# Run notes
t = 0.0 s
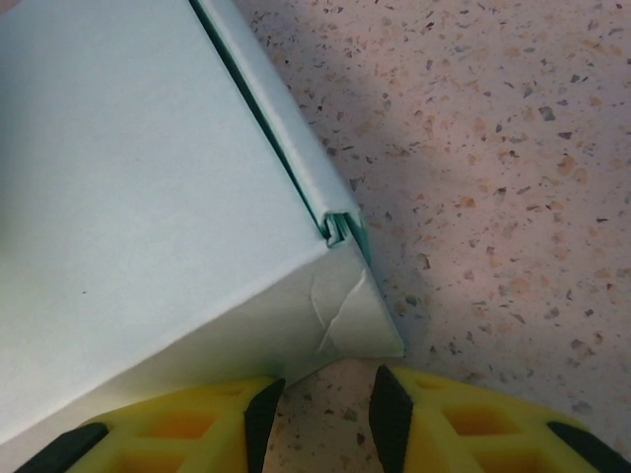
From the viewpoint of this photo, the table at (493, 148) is 10.3 centimetres away.
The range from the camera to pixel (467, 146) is 10.5 centimetres.
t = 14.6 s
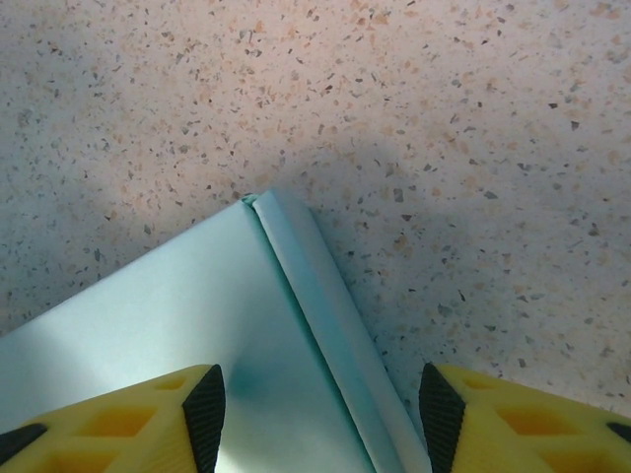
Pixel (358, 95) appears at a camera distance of 13.1 centimetres.
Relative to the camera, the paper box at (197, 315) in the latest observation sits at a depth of 10.2 centimetres.
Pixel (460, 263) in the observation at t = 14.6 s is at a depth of 12.3 centimetres.
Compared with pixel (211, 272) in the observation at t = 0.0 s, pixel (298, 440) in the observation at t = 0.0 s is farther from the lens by 3.0 centimetres.
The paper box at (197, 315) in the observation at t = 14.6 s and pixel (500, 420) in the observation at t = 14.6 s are 7.3 centimetres apart.
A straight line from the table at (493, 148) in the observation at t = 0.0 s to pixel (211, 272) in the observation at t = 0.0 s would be 8.1 centimetres long.
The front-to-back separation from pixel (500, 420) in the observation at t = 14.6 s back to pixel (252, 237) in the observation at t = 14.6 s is 3.3 centimetres.
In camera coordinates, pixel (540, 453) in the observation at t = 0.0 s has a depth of 5.5 centimetres.
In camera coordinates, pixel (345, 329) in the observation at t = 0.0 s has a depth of 8.2 centimetres.
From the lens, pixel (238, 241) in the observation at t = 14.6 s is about 9.8 centimetres away.
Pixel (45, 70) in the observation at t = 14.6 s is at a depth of 16.7 centimetres.
